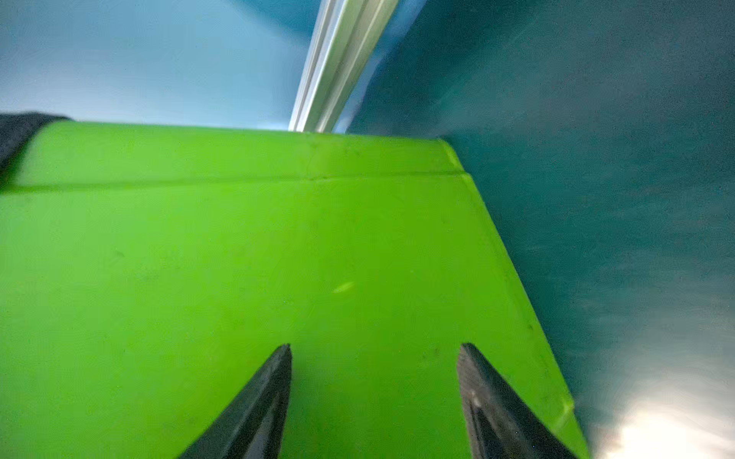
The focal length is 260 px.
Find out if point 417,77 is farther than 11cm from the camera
Yes.

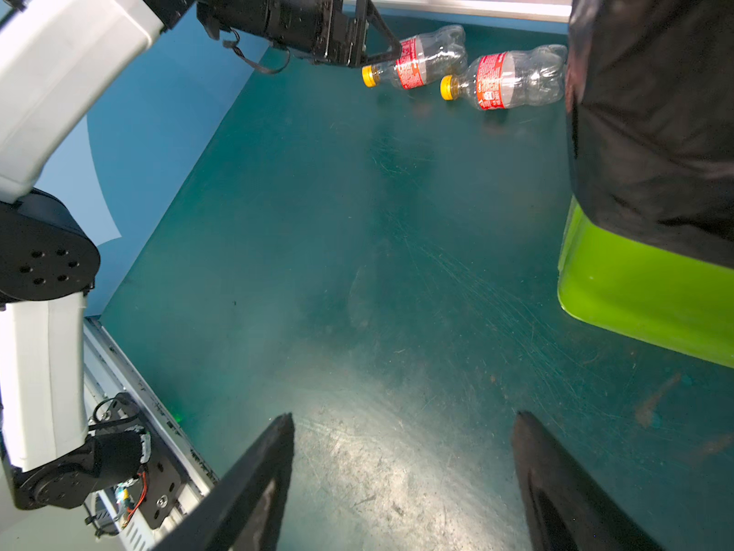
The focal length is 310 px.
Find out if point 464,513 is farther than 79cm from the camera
No.

